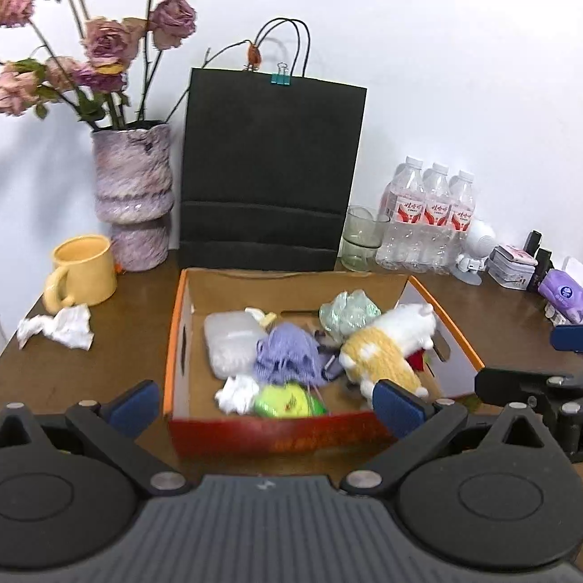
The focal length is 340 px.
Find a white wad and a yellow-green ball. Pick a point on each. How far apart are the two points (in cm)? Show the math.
White wad: pixel (237, 395), depth ≈ 30.8 cm
Yellow-green ball: pixel (287, 402), depth ≈ 30.6 cm
Gap in the image plane ≈ 4.7 cm
Depth gap = 30.8 − 30.6 = 0.2 cm
Total distance = √(gap in the image plane² + depth gap²) = √(4.7² + 0.2²) = 4.7 cm
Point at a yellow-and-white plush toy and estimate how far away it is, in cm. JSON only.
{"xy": [385, 354], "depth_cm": 32.0}
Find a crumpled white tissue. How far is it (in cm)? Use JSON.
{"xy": [58, 330], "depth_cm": 37.8}
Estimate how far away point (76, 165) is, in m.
0.525
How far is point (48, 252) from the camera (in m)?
0.618
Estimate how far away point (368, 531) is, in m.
0.044
